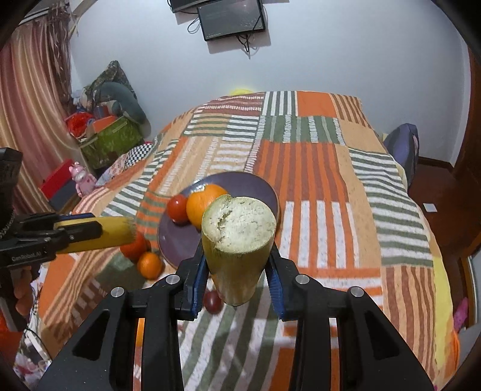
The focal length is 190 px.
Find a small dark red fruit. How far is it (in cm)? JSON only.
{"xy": [177, 204], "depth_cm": 27.7}
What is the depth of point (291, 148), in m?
0.384
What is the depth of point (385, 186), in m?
0.262
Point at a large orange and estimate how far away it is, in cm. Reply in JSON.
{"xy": [199, 201], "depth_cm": 24.7}
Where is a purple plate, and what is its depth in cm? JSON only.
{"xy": [177, 242], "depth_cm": 26.9}
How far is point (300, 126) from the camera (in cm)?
42.6
